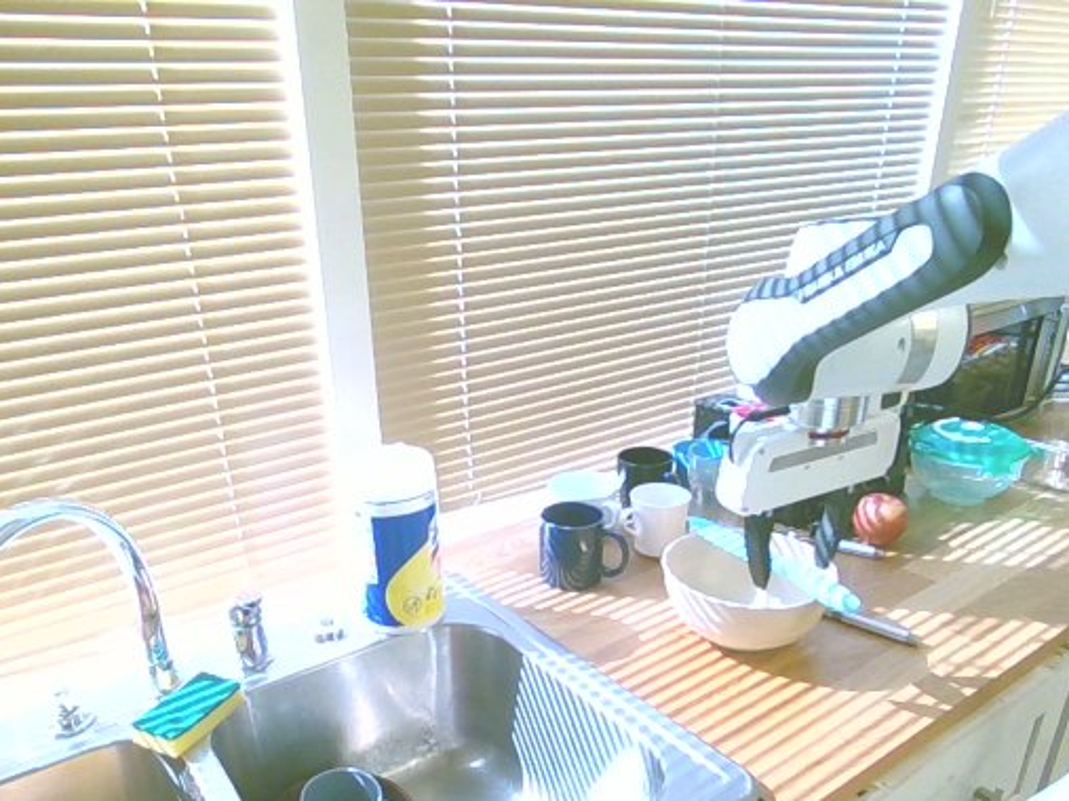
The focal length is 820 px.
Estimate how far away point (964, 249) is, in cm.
45.6
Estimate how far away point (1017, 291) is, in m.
0.47
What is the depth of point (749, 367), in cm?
63.1
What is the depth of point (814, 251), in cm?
68.8
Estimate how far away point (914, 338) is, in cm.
60.8
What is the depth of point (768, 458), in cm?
74.7
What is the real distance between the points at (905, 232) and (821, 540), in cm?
43.2
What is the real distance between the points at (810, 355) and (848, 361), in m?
0.05
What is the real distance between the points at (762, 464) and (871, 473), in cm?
14.9
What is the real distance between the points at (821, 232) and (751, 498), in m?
0.23
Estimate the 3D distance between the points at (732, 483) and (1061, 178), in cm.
36.7
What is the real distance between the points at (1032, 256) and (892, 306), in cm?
7.6
